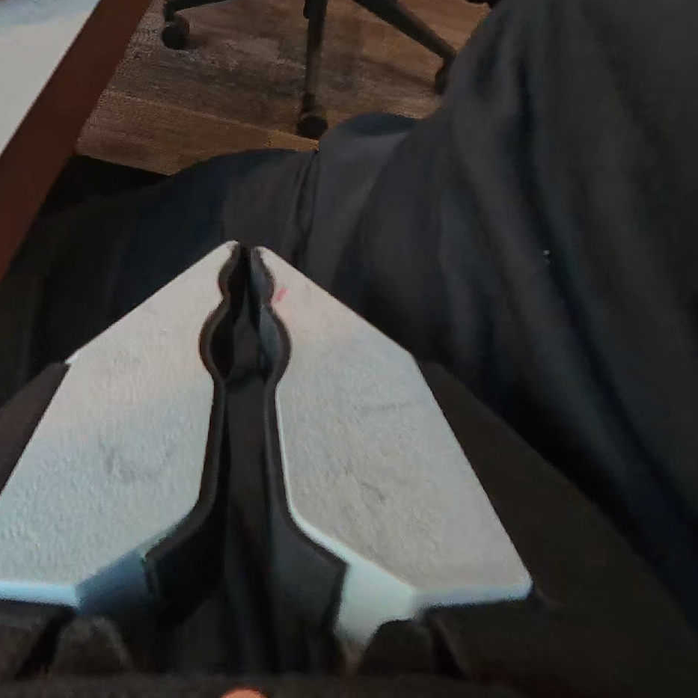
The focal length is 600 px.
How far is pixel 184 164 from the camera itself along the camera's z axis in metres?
1.079

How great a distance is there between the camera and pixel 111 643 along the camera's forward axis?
0.058 m

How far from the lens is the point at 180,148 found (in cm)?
109.6

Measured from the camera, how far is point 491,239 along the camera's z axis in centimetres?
13.2

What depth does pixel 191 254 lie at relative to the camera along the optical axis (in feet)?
0.857

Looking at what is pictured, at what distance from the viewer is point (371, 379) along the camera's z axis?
3.75 inches

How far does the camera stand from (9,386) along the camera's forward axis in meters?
0.184

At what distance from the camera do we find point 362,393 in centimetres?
9.3
